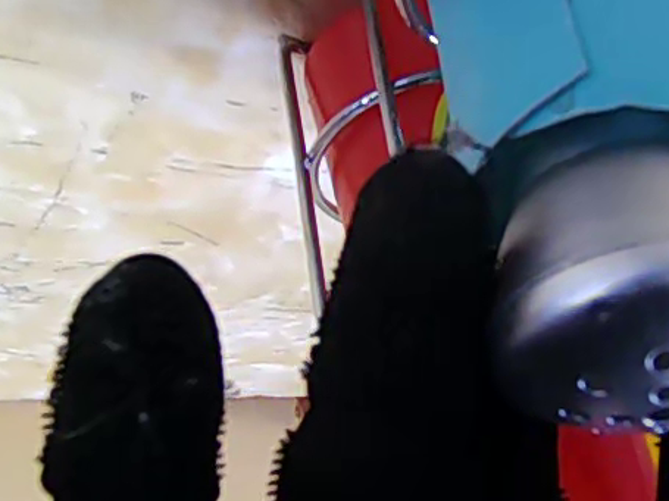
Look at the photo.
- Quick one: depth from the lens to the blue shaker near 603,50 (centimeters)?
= 9.6
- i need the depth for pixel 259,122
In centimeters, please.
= 21.9
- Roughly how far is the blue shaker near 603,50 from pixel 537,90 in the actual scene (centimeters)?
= 0.9
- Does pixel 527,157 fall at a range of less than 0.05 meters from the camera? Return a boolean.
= false
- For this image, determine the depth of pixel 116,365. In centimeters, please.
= 9.7
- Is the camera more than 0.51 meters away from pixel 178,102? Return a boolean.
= false
